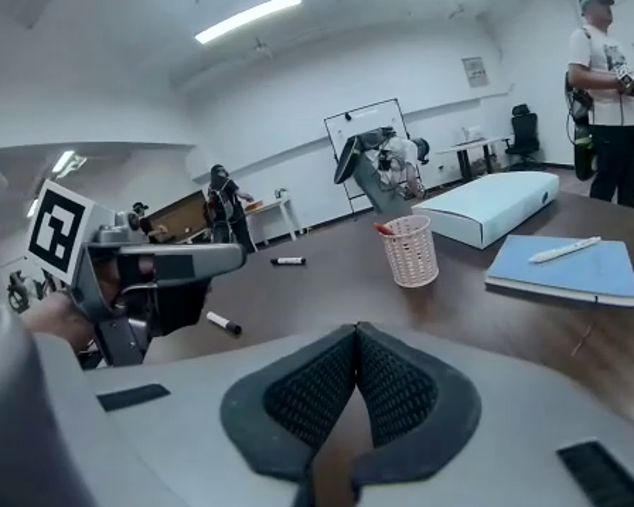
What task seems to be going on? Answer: Probably tidying pens and stationery on a table
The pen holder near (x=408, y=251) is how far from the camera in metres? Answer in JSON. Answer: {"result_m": 0.308}
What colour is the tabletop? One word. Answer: Brown
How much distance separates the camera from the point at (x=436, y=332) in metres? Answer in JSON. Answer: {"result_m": 0.239}
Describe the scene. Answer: A gripper's dark jaws are in the foreground over a table holding a pink basket, a notebook with a pen on it, a pale box file and two markers. Another hand-held gripper with a black-and-white square tag is on the left. Behind the table is a white-walled room with several people, a whiteboard, desks and an office chair.
